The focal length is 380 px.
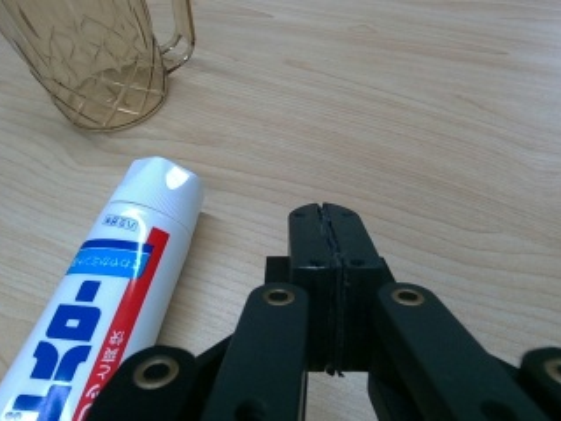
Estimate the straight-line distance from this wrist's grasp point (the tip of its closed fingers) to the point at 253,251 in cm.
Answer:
7.4

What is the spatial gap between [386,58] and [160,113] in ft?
0.515

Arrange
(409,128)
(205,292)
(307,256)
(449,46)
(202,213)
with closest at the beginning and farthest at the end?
(307,256) < (205,292) < (202,213) < (409,128) < (449,46)

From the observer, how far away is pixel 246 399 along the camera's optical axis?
0.159 feet

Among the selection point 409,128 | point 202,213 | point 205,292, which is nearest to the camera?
point 205,292

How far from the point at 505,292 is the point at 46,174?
0.802 feet

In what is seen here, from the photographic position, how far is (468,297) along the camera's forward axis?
16.1 cm

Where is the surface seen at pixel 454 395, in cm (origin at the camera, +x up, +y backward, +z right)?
(-2.3, -4.8, 2.2)

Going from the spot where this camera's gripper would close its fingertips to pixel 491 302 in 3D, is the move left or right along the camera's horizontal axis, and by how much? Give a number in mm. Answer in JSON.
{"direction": "right", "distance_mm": 78}

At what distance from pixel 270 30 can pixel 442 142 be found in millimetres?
161

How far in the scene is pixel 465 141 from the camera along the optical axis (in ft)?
0.696

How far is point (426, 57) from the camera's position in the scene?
0.854 ft

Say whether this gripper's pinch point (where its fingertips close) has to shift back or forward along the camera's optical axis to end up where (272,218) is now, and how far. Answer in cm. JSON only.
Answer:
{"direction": "forward", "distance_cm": 7.9}

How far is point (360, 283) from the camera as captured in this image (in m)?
0.078

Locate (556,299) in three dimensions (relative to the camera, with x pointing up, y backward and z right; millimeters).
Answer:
(-37, -157, 116)

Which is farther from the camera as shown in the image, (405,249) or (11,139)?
(11,139)

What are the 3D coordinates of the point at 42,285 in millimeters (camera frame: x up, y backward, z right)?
(-35, -179, -111)

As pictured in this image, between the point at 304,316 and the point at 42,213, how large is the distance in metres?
0.190

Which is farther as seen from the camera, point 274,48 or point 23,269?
point 274,48

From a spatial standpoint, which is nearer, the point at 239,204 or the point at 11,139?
the point at 239,204

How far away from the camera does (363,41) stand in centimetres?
27.6

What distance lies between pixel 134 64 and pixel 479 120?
204 mm

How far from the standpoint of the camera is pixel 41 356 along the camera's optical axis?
130mm

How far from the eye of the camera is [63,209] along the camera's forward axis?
204mm

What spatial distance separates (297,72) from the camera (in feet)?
0.852

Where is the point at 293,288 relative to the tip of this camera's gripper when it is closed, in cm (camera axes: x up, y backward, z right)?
(-0.9, 3.8, -0.9)

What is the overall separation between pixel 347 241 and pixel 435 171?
13.4 centimetres
